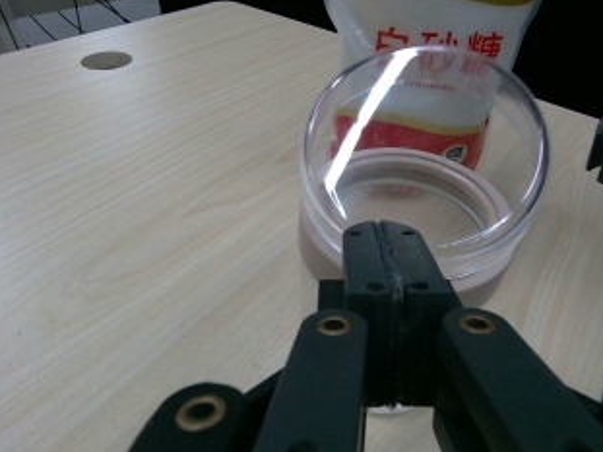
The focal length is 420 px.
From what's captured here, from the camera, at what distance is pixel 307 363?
6.3 centimetres

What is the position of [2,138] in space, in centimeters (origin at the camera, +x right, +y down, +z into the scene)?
(-22.1, -6.5, 33.8)

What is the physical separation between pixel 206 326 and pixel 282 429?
0.177 meters

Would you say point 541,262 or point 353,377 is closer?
point 353,377

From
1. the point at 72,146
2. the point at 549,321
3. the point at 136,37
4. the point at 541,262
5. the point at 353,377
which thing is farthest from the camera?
the point at 136,37

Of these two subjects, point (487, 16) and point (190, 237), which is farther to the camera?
point (190, 237)

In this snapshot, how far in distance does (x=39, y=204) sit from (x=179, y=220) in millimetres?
89

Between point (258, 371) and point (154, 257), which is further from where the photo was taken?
point (154, 257)

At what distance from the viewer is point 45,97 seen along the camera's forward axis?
386 millimetres

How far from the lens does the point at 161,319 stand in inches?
8.80

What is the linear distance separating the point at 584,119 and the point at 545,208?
177 mm

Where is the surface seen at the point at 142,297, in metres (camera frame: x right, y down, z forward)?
(-0.084, 0.038, 0.233)

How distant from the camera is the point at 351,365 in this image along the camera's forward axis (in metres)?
0.062

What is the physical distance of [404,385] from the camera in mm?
80

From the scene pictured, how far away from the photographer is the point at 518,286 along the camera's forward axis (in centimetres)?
24.2

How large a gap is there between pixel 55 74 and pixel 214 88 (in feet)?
0.485

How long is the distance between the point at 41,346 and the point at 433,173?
0.199m

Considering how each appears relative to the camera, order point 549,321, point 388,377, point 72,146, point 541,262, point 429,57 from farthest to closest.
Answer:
point 72,146 > point 541,262 > point 549,321 > point 429,57 > point 388,377

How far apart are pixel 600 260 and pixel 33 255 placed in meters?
0.347

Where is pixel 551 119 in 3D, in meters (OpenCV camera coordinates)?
(0.251, -0.107, 0.397)

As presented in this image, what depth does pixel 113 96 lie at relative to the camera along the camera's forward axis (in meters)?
0.394

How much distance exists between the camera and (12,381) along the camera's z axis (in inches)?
7.84

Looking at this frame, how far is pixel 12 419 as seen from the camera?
187 millimetres
